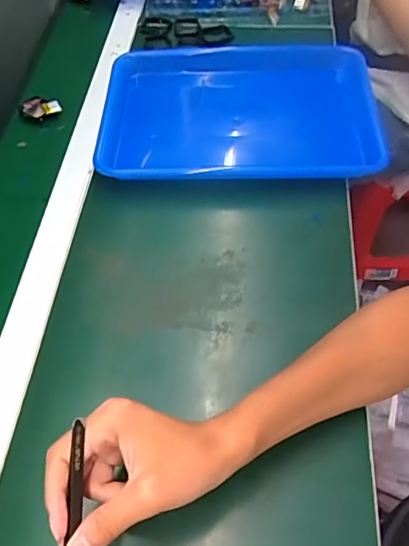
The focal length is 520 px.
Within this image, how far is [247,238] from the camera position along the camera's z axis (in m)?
0.56

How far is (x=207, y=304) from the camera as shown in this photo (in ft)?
1.67

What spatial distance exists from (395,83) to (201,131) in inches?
17.19

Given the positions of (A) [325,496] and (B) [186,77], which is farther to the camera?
(B) [186,77]

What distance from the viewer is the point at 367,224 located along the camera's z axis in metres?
1.17

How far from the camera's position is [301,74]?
0.70 meters

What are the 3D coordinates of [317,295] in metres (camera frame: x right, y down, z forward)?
(0.112, 0.023, 0.518)

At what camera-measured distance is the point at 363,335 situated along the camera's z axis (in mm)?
420

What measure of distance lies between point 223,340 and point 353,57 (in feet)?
1.48

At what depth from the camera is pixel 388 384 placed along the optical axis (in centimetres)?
41.5

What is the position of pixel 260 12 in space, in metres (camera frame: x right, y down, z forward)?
(0.083, -0.388, 0.815)

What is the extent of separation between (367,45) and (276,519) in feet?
2.68

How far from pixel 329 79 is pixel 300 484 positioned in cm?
53.2

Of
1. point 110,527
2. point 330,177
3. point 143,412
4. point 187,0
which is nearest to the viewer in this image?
point 110,527

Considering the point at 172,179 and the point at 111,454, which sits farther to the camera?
the point at 172,179

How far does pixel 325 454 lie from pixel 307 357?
0.08m

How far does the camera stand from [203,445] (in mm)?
342

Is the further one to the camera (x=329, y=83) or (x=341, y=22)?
(x=341, y=22)

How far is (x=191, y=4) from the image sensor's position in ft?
2.75

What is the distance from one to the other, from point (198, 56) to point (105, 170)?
249mm

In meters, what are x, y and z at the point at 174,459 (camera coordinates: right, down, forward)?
(-0.019, 0.121, 0.326)

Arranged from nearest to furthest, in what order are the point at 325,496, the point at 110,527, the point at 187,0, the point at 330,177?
1. the point at 110,527
2. the point at 325,496
3. the point at 330,177
4. the point at 187,0

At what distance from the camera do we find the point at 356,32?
0.93m
